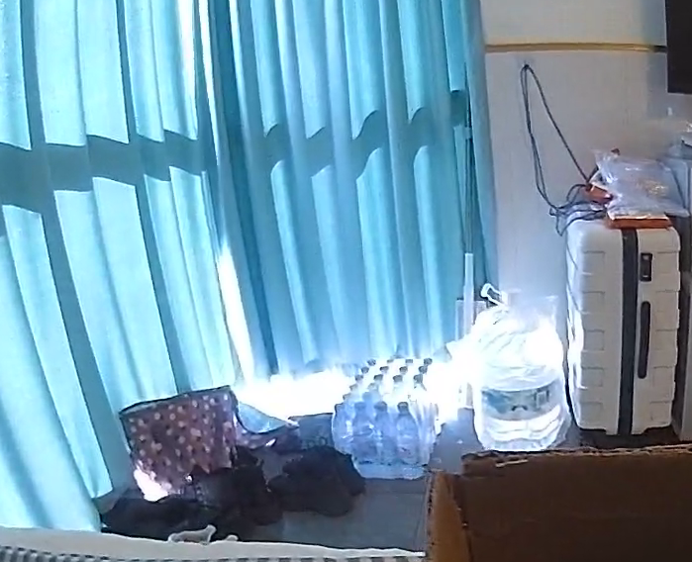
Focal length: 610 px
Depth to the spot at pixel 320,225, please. About 2121 millimetres.
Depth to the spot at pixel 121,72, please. About 1615 millimetres.
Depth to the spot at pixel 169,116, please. About 1884 millimetres.
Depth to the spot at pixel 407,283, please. About 2083 millimetres.
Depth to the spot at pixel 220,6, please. About 1964 millimetres.
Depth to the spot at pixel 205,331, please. About 2058 millimetres.
